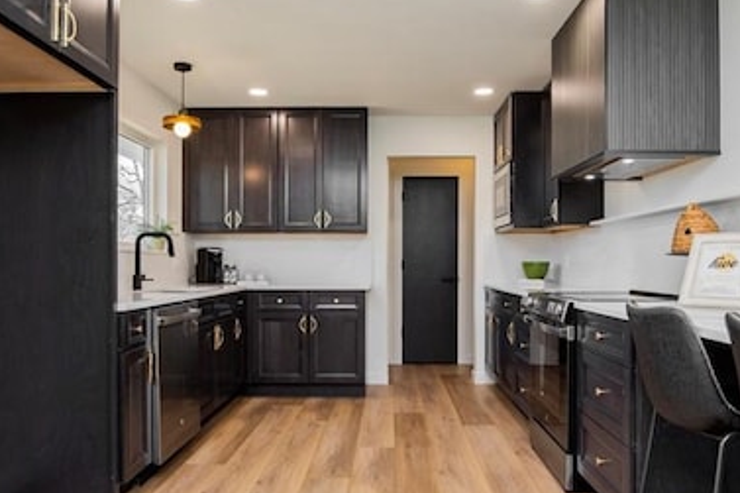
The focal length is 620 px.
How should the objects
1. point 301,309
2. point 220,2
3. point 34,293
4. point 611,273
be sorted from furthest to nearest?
1. point 301,309
2. point 611,273
3. point 220,2
4. point 34,293

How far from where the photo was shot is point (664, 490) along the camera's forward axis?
218cm

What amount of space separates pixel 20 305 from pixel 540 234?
13.9 ft

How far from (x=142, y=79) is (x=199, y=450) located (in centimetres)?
263

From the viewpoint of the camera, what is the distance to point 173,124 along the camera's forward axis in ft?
12.8

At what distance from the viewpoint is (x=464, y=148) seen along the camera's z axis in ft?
18.6

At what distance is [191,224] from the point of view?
205 inches

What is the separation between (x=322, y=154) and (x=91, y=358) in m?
3.01

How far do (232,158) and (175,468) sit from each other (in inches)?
111

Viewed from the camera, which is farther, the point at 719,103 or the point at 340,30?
the point at 340,30

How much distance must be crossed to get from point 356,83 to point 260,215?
4.56 ft

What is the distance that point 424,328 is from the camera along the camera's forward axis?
6.80 metres

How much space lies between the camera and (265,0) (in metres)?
3.18

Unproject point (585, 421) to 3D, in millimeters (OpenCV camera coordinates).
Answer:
(980, 797, 2769)

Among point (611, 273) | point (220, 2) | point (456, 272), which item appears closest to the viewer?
point (220, 2)

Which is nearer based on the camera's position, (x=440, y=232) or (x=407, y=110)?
(x=407, y=110)

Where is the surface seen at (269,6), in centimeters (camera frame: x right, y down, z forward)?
(-52, -124, 325)

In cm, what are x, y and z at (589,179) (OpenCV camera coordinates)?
(141, -42, 398)

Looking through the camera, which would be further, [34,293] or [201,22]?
[201,22]

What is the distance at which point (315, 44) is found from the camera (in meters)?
3.77

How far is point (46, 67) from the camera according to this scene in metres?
2.32

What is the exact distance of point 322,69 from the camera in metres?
4.25

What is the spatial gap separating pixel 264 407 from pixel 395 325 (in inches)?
99.9
